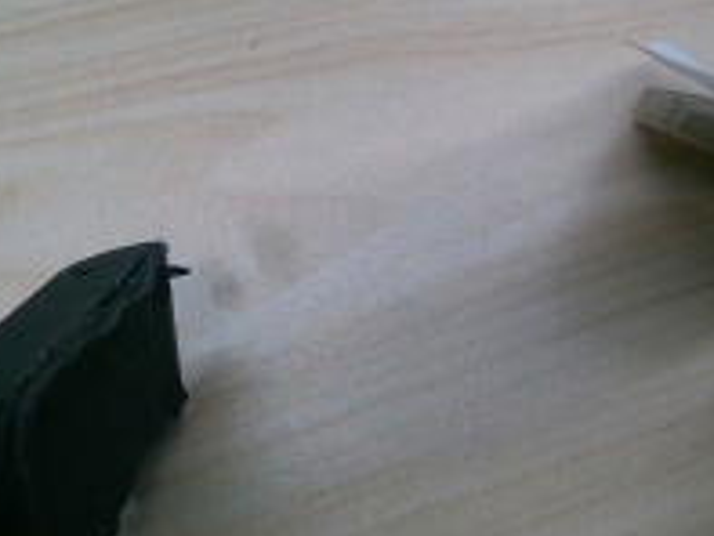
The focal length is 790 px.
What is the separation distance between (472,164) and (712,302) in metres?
0.04

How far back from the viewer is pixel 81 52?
134 mm

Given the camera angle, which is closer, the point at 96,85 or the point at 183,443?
the point at 183,443

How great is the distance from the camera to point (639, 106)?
0.12 meters

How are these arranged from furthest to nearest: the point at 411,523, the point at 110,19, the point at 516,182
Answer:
the point at 110,19 > the point at 516,182 > the point at 411,523

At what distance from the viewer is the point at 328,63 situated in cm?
12.9

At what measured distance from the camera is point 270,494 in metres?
0.10

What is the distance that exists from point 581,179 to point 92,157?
0.244 feet

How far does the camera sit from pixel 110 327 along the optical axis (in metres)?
0.08

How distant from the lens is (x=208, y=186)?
0.12 meters

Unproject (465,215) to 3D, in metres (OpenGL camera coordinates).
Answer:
(0.016, 0.008, -0.114)

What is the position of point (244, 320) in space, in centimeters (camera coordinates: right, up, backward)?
(-1.5, -0.7, -10.9)

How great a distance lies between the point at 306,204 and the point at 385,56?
0.102 feet

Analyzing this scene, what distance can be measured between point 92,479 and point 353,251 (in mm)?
50

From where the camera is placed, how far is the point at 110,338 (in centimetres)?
7.8

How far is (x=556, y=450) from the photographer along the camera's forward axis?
0.10 metres

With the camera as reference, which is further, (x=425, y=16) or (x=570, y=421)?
(x=425, y=16)

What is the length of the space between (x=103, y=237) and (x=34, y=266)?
1.0 cm

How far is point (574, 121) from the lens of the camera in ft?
0.40

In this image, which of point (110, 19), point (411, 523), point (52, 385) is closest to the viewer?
point (52, 385)

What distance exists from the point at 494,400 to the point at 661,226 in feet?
0.12

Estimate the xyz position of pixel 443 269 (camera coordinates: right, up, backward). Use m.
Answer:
(0.012, 0.000, -0.110)
